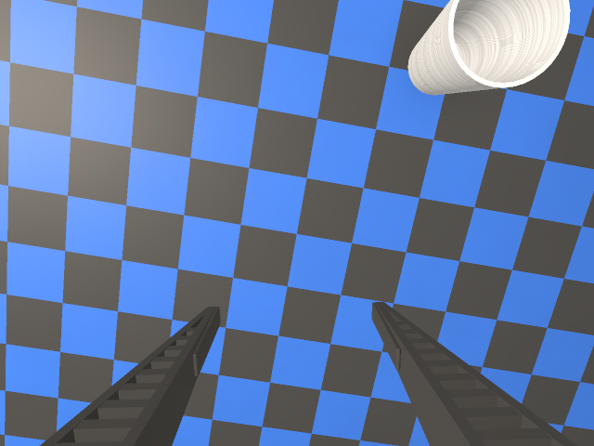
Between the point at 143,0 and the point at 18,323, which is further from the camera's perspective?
the point at 18,323

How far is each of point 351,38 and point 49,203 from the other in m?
0.32

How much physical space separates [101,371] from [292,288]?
225 mm

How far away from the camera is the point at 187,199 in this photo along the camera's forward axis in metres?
0.35

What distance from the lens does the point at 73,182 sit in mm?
344

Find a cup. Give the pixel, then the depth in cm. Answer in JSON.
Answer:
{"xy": [488, 45], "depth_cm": 28.7}

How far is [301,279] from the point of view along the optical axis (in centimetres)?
36.7

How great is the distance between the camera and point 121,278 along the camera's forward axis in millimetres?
364

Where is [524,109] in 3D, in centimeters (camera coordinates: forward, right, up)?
(33.6, 21.3, 10.6)

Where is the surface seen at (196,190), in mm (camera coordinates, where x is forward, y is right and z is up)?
(347, -97, 32)

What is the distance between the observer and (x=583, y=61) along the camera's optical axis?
329 millimetres

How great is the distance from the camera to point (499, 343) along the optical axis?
38.5 centimetres

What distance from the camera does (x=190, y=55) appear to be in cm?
32.3

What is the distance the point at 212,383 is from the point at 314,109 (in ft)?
1.00

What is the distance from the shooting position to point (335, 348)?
0.38 metres

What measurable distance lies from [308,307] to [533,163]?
26.0 cm

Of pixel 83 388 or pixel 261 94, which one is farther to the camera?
pixel 83 388

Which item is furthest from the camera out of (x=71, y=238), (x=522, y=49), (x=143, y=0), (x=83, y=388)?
(x=83, y=388)
